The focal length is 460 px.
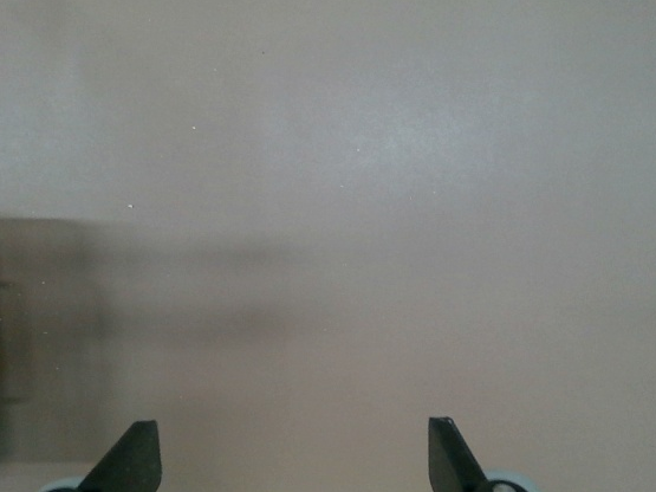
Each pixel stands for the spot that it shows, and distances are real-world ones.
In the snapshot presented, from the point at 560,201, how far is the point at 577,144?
0.07 metres

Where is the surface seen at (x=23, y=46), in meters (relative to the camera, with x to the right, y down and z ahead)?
(-0.387, -0.253, 0.580)

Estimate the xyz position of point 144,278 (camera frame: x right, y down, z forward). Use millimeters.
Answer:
(-250, 44, 619)

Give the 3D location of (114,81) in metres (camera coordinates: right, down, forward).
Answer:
(-0.274, -0.211, 0.586)

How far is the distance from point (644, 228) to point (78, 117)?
76.2 cm

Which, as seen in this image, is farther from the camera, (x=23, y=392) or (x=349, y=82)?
(x=23, y=392)

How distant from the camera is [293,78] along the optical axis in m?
0.59

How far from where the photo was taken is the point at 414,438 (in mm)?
649

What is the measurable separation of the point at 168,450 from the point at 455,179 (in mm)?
556

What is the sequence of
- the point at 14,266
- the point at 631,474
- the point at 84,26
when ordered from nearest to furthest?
the point at 84,26
the point at 14,266
the point at 631,474

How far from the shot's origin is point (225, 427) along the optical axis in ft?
2.12

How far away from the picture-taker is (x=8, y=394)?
639 millimetres

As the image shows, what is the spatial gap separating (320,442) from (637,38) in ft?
2.22

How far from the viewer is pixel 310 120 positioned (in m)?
0.59

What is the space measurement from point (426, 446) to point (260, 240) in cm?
37.8

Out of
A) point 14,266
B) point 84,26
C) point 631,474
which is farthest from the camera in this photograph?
point 631,474

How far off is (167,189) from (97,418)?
346 mm

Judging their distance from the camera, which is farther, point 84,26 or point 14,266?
point 14,266

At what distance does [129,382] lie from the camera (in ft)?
2.09

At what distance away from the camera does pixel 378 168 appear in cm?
60.1

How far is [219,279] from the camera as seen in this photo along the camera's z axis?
0.62m

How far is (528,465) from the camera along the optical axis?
65.5 centimetres
